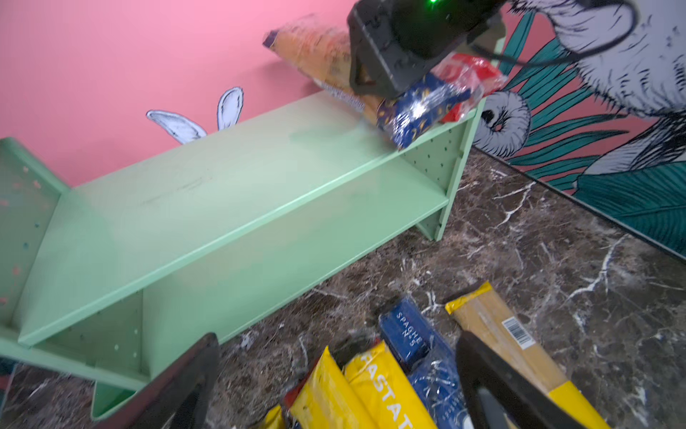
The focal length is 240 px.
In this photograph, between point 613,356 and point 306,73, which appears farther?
point 613,356

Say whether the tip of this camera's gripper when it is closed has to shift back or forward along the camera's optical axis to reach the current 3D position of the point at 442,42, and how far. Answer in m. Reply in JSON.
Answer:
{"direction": "forward", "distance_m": 0.075}

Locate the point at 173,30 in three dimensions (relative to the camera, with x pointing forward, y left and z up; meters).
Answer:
(0.379, 0.257, 0.259)

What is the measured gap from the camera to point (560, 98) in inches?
20.83

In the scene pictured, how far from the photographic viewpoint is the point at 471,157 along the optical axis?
658 millimetres

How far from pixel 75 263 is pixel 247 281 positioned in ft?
0.600

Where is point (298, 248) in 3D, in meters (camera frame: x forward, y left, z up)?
(0.386, 0.061, -0.062)

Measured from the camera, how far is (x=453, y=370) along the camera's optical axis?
0.312m

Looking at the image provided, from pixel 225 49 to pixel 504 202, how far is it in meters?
0.641

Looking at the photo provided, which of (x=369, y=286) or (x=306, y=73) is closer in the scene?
(x=306, y=73)

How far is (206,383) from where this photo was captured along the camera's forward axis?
84mm

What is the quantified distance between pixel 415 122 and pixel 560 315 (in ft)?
1.311

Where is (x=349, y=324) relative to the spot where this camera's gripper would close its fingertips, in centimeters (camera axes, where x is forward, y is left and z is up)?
(32.8, -2.4, -14.1)

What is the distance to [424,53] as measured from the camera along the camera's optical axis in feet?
0.591

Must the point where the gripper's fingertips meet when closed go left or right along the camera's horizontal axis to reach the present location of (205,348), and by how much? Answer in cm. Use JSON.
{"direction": "left", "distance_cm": 4.4}

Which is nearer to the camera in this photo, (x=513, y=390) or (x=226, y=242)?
(x=513, y=390)

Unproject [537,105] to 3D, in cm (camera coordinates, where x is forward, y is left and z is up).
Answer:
(57.4, -48.1, 22.5)

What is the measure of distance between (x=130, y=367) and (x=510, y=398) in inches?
14.99

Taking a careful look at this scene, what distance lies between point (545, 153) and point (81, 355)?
886 millimetres

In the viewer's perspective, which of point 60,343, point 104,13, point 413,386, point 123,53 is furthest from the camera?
point 123,53

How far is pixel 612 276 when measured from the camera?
0.414m

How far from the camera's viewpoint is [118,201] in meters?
0.276

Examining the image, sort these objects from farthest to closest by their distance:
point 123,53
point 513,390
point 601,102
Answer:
point 601,102 → point 123,53 → point 513,390

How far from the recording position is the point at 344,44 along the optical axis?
0.262 m

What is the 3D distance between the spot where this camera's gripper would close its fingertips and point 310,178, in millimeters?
181

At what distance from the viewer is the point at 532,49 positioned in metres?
0.538

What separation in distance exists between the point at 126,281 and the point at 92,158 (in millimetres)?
346
